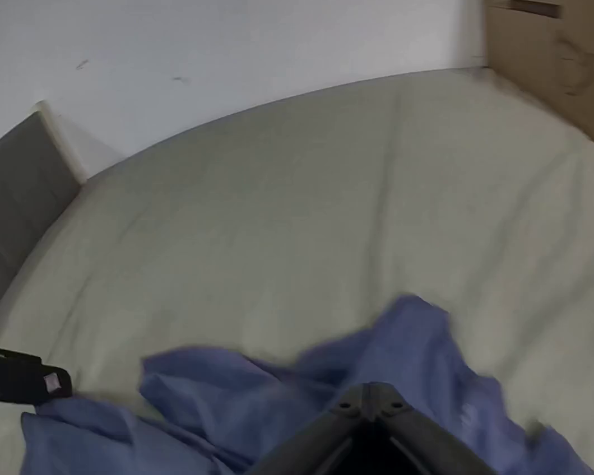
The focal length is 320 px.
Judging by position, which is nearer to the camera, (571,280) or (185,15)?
(571,280)

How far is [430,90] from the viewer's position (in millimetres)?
658

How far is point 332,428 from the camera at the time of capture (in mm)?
77

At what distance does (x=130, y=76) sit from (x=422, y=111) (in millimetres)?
907

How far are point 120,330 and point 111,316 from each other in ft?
0.13

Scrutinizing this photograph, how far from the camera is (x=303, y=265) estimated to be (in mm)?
344

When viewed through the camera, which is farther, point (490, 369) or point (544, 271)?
point (544, 271)

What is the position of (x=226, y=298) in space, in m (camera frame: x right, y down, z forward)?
(-0.079, 0.066, 0.347)

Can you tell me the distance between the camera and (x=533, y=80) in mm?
524

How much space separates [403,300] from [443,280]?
44 millimetres

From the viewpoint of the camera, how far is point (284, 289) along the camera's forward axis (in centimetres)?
32.7

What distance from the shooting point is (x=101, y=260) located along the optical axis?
53.2cm

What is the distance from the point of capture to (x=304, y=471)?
0.06 meters

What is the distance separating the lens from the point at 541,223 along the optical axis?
27.2cm

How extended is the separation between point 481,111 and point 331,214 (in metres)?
0.39

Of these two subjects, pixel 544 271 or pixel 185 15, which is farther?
pixel 185 15

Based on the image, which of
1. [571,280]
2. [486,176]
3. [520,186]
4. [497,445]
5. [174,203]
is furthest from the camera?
[174,203]

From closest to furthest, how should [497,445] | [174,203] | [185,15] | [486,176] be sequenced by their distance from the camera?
1. [497,445]
2. [486,176]
3. [174,203]
4. [185,15]

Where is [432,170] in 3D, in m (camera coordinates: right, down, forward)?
(0.183, -0.096, 0.405)

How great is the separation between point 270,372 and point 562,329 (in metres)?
0.25

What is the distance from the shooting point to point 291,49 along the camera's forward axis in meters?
0.83

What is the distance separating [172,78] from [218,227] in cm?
71.4

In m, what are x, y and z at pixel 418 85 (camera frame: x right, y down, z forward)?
(0.287, -0.389, 0.706)
